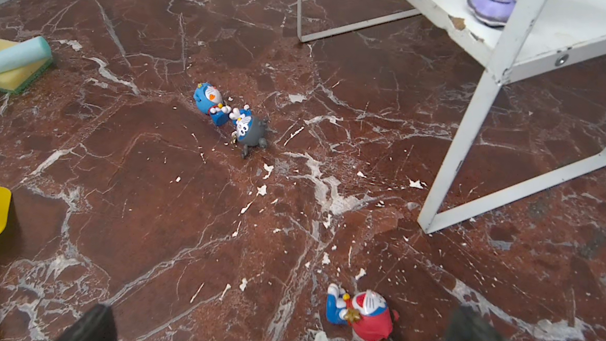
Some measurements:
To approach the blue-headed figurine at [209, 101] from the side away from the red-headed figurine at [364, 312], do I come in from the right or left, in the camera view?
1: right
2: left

2

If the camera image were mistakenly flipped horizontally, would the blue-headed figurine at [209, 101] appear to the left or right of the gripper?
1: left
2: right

2

